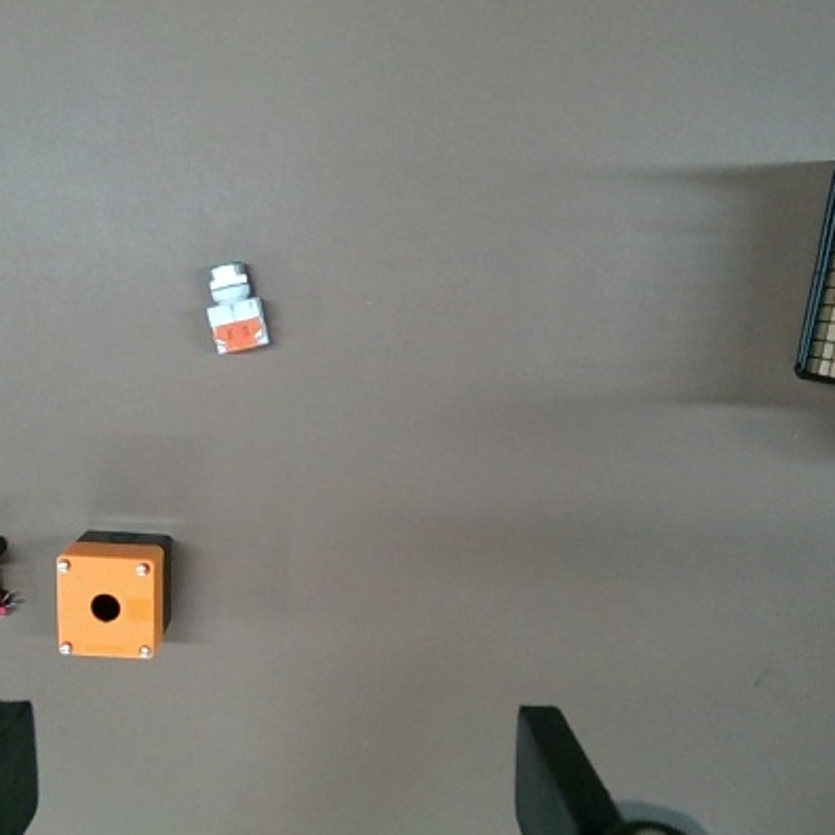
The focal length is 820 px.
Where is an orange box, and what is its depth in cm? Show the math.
Position in the image: (112, 572)
Edges: (57, 593), (166, 596)
Size in pixels = sqrt((166 - 57)^2 + (596 - 593)^2) = 109 px
Actual size: about 7.9 cm
Depth = focal length * actual size / size in pixels = 820 * 7.9 / 109 = 59.4 cm
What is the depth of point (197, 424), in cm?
62.8
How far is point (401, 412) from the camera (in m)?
0.623
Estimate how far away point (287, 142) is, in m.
0.588
